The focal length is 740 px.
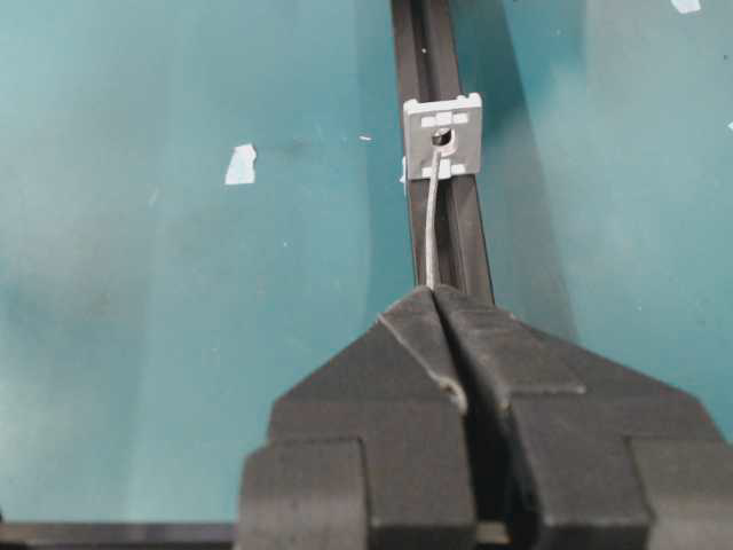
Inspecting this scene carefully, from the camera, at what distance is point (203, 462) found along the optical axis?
0.212 meters

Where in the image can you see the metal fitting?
(443, 136)

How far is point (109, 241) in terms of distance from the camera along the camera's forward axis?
25.9 centimetres

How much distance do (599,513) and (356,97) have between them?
236 mm

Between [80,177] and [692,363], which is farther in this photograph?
[80,177]

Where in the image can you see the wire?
(432,235)

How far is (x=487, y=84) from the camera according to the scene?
0.282m

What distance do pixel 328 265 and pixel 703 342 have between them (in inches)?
4.60

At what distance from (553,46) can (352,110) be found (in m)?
0.083

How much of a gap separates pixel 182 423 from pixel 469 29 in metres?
0.191

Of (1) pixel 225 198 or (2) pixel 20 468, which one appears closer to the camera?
(2) pixel 20 468

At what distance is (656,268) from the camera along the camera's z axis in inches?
9.12

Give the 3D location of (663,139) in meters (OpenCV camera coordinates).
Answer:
(0.105, -0.051, 0.259)

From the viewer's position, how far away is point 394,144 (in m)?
0.270

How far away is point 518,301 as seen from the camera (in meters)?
0.230

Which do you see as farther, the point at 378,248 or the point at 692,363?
the point at 378,248

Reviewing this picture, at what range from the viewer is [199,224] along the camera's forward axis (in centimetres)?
25.9

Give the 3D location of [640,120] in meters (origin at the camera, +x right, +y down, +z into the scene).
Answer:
(0.099, -0.059, 0.265)

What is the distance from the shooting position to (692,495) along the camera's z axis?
2.78 inches
